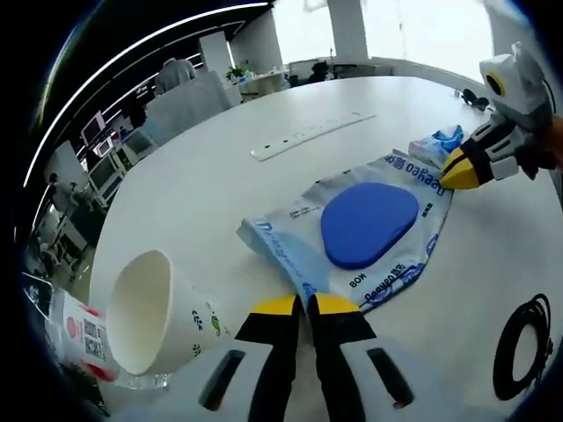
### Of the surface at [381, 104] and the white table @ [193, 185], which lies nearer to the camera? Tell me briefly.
The white table @ [193, 185] sits closer.

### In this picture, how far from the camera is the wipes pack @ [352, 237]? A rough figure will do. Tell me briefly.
I'd say 15 cm.

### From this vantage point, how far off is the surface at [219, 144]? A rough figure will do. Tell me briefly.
It's 38 cm away.

